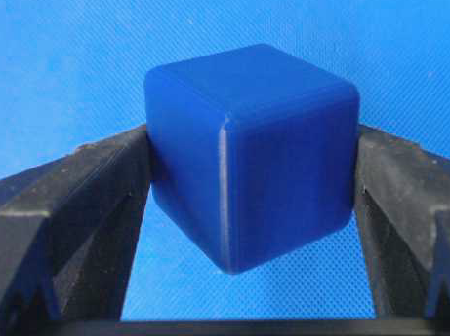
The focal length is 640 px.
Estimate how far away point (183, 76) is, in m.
0.123
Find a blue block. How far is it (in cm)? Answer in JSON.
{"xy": [250, 151], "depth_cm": 10.7}
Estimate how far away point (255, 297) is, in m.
0.202
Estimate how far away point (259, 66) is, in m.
0.130
